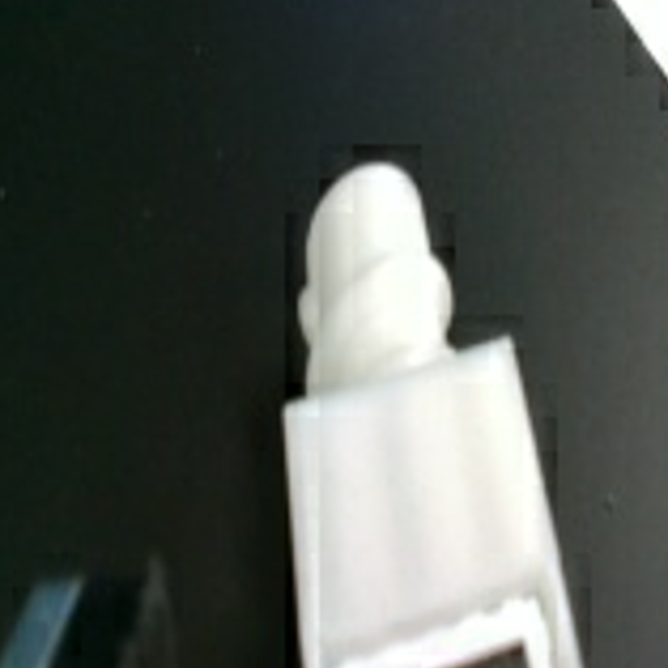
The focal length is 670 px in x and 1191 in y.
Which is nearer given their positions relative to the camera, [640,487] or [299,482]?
[299,482]

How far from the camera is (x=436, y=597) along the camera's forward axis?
79 millimetres

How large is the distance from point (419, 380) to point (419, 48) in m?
0.075

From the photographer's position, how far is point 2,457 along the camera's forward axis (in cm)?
12.3

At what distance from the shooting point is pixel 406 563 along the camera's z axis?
81 mm

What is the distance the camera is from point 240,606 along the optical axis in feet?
0.366

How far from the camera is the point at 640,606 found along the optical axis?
0.107 meters

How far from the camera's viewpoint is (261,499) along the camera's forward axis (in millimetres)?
117

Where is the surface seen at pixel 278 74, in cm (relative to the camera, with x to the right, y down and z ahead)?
(-1.2, -3.3, 15.1)

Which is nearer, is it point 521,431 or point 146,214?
point 521,431

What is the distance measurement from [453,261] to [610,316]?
31 millimetres

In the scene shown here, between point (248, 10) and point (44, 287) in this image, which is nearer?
point (44, 287)

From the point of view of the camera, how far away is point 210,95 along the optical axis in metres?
0.150

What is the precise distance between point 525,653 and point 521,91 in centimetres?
8.8

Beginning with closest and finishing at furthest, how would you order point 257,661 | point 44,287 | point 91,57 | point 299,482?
1. point 299,482
2. point 257,661
3. point 44,287
4. point 91,57

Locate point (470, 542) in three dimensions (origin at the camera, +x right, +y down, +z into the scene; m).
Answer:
(0.016, 0.014, 0.081)

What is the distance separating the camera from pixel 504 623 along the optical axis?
7.8cm

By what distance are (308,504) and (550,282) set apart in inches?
2.59

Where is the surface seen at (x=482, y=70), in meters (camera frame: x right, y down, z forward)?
(0.034, -0.034, 0.148)

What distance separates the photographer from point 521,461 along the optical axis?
8.4 centimetres

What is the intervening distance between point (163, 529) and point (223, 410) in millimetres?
15

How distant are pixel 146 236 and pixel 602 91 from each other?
9.9 cm

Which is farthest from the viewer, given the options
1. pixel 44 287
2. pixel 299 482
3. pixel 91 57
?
pixel 91 57
